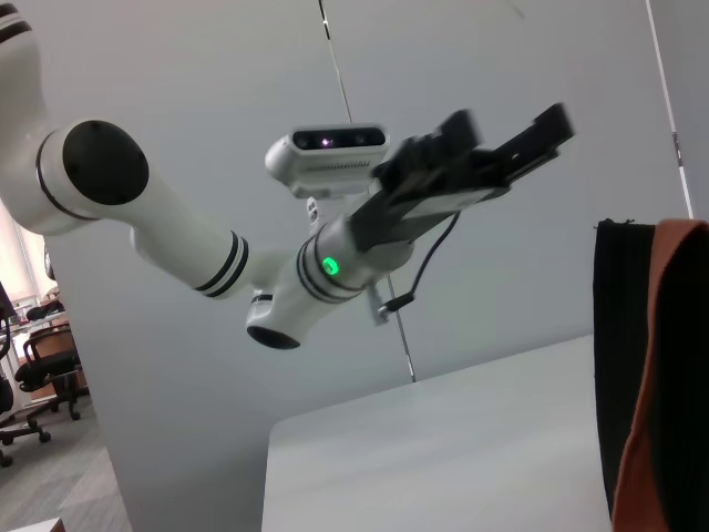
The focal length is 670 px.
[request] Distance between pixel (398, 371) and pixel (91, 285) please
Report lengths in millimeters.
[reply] ~394 mm.
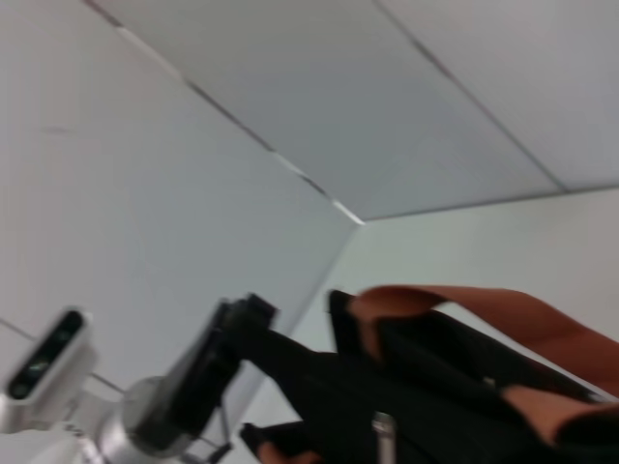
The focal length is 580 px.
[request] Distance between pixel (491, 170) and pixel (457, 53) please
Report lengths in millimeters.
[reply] ~164 mm.
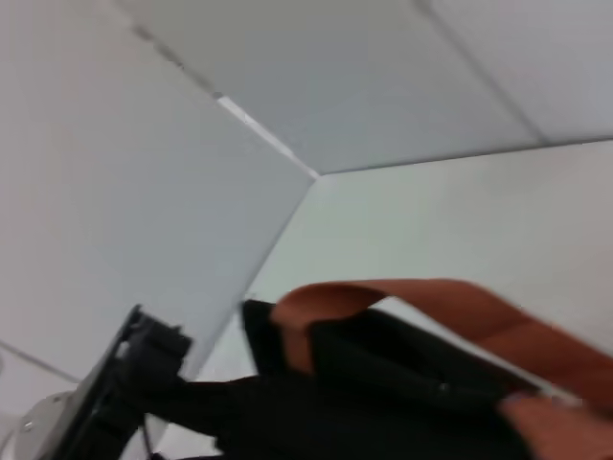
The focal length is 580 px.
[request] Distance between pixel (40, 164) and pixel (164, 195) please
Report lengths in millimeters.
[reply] ~151 mm.
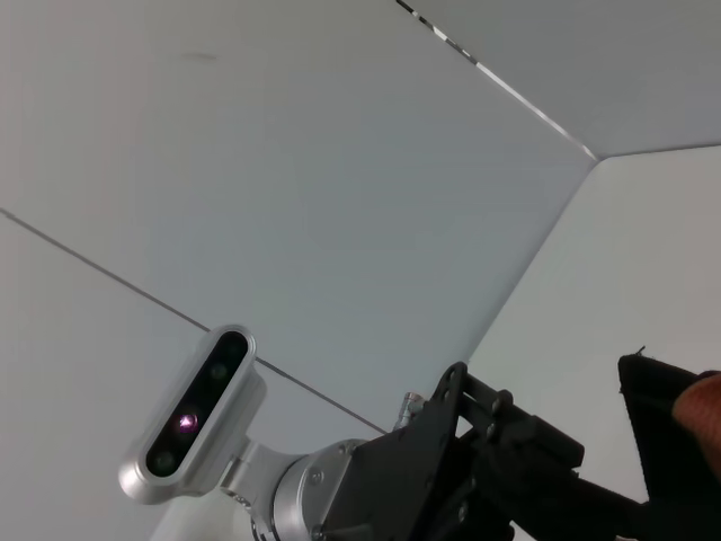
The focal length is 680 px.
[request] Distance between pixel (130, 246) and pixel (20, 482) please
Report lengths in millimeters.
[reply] ~261 mm.
